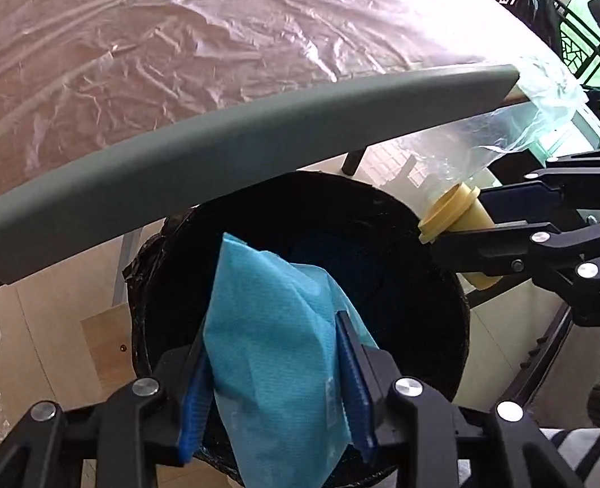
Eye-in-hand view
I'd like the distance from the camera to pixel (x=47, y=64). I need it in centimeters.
12.9 centimeters
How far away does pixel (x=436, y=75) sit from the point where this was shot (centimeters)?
14.1 centimeters
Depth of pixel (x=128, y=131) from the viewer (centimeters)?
11.8 centimeters
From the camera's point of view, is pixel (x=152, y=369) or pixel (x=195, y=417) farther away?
pixel (x=152, y=369)
